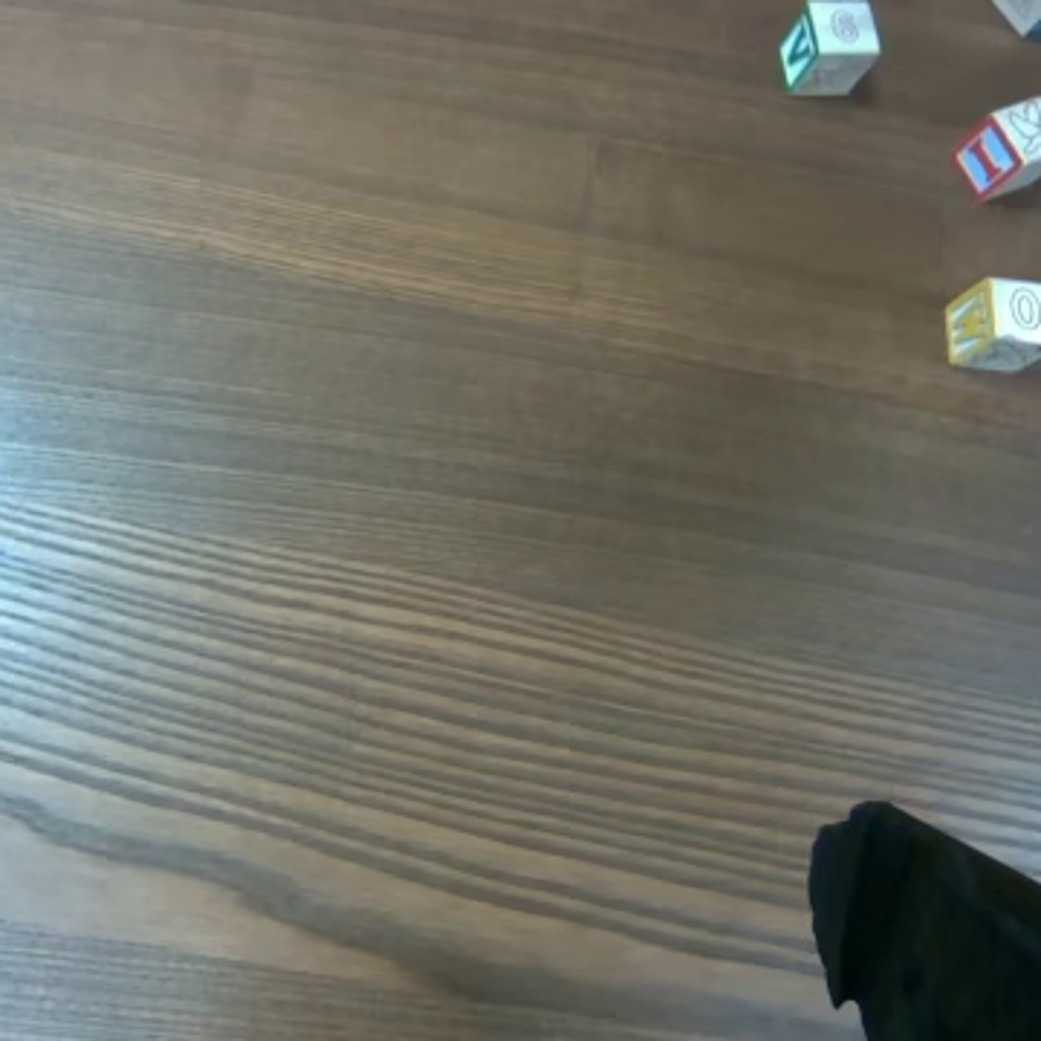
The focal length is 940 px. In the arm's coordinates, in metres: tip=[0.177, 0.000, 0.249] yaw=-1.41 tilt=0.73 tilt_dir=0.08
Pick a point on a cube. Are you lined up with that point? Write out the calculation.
Cube: pixel (1004, 316)
Going straight down, the gripper lands at: (326, 802)
Gap right in the picture ≈ 0.283 m
Gap up in the picture ≈ 0.201 m
Picture right, in the arm's axes = (cos(yaw), sin(yaw)) = (cos(-1.41), sin(-1.41)) = (0.160, -0.987)
Picture up, in the arm's axes = (-sin(yaw), cos(yaw)) = (0.987, 0.160)
Move = gap right × picture right + gap up × picture up = 0.283 × (0.160, -0.987) + 0.201 × (0.987, 0.160) = (0.244, -0.247) m
Goal = tip + move = (0.177, 0.000) + (0.244, -0.247) = (0.421, -0.247) m
Length of the move = √(0.244² + (-0.247)²) = 0.347 m
Lined up (within 0.02 m)? 0.347 ≥ 0.02, so no
